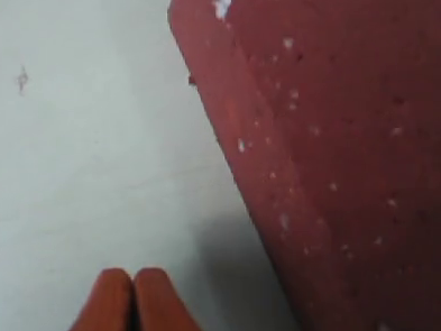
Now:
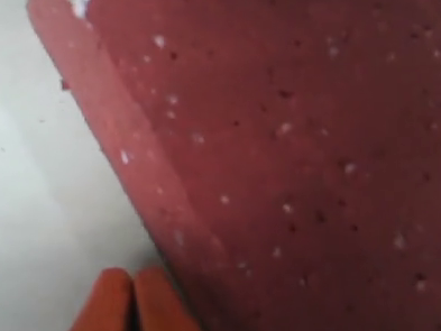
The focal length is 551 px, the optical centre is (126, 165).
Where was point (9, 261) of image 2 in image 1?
hidden
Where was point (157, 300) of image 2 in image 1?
on the gripper
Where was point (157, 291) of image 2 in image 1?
on the gripper
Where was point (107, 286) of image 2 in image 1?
on the gripper
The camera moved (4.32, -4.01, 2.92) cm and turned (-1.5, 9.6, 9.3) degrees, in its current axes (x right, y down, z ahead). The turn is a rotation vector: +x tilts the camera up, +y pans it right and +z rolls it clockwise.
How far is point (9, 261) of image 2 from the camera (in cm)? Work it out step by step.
Match in image 1: hidden, so can't triangulate
Depth by eye ≈ 13.6 cm
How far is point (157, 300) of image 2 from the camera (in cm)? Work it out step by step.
Match in image 1: it moves with the camera, so can't triangulate
Depth by eye ≈ 9.9 cm
